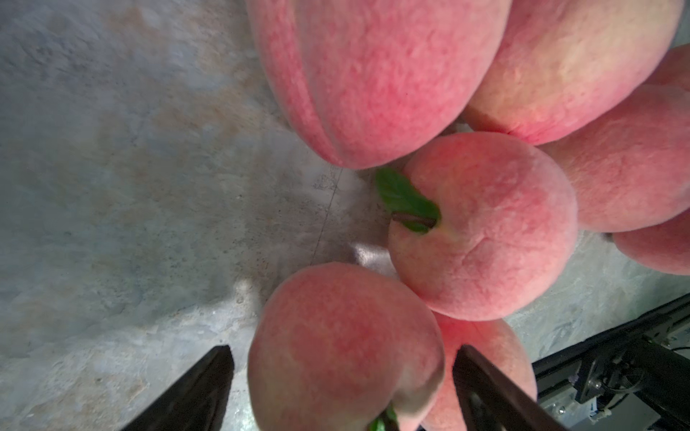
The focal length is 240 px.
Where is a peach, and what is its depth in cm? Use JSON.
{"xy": [346, 351], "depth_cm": 7.6}
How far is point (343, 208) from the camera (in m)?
0.133
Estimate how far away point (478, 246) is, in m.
0.087
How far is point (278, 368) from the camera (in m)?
0.077
